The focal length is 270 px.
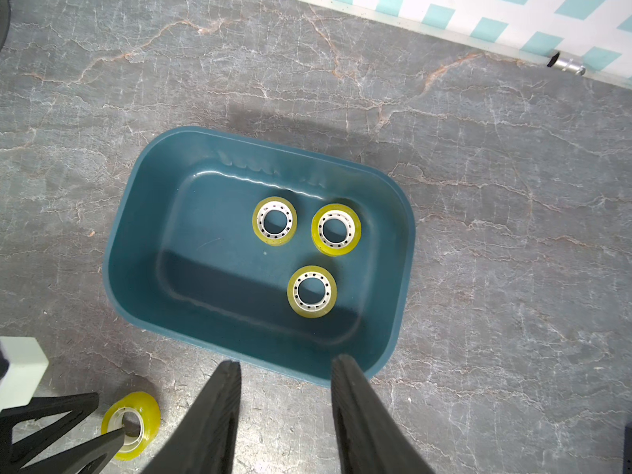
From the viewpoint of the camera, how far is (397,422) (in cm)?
26.5

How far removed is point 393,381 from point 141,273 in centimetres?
26.7

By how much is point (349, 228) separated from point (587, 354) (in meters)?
0.248

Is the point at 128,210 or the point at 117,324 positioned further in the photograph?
the point at 117,324

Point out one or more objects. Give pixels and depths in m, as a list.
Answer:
- yellow tape roll (142,406): 0.240 m
- storage box (200,254): 0.272 m

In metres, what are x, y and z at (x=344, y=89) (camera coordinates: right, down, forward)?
(0.031, -0.159, 0.309)

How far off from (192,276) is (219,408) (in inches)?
8.91

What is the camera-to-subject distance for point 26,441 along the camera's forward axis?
0.198 meters

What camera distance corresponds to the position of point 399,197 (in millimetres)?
224

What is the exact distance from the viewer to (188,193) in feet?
0.919

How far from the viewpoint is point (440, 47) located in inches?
12.65

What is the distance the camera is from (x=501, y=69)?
0.321 metres

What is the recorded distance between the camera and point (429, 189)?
298 mm

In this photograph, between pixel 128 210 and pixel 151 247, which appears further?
pixel 151 247

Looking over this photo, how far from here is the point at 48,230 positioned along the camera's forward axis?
270 mm

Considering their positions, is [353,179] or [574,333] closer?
[353,179]

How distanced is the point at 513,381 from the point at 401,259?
0.166 m

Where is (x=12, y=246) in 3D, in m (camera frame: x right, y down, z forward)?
(-0.347, 0.010, 0.265)
